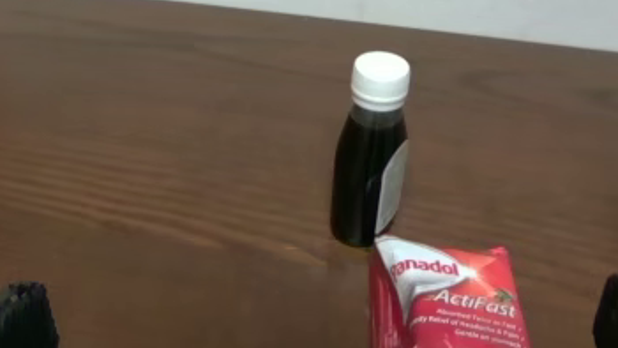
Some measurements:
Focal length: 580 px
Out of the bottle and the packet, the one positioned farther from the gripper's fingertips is the bottle.
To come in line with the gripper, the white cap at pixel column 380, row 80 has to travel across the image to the left.
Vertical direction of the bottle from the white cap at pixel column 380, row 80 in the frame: down
